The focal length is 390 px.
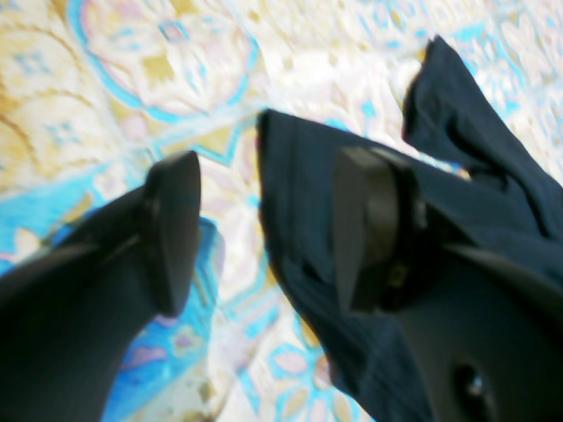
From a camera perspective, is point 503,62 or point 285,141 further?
point 503,62

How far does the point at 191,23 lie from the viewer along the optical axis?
0.195m

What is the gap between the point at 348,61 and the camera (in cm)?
24.8

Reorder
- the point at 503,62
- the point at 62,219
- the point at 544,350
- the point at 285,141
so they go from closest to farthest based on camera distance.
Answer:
the point at 544,350 → the point at 62,219 → the point at 285,141 → the point at 503,62

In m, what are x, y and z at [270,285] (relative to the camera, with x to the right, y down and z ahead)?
(-0.006, 0.036, 0.189)

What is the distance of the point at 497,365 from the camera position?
2.51 inches

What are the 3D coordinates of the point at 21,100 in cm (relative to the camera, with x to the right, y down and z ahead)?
(-10.3, -4.4, 15.1)

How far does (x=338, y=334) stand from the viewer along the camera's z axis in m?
0.194

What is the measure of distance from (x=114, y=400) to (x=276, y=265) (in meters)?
0.088

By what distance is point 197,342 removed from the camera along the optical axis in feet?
0.548

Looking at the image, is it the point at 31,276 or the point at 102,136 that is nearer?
the point at 31,276

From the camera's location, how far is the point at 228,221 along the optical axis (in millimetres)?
185

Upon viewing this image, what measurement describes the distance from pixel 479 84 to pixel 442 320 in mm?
310

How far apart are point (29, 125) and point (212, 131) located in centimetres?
7.6

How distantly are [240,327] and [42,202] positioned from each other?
9.7cm

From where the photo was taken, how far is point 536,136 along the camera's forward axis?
0.356 meters

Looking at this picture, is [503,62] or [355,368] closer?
[355,368]

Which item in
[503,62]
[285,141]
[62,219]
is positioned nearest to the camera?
[62,219]

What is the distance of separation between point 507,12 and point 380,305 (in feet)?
1.336

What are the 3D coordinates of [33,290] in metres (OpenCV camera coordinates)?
(-0.040, 0.013, 0.062)

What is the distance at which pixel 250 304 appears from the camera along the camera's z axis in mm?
182

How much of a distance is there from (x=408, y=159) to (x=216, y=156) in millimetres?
131

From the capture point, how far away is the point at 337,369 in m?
0.194
